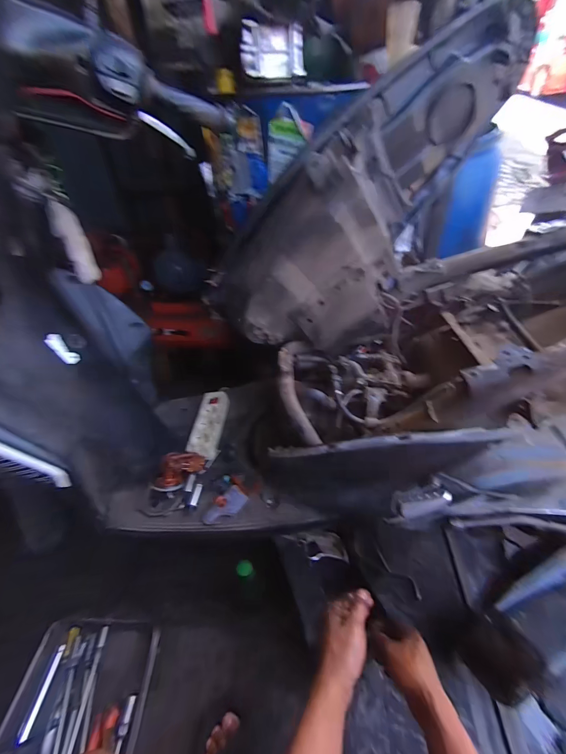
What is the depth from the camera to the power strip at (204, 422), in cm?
76.0
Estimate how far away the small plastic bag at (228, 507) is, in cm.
59.5
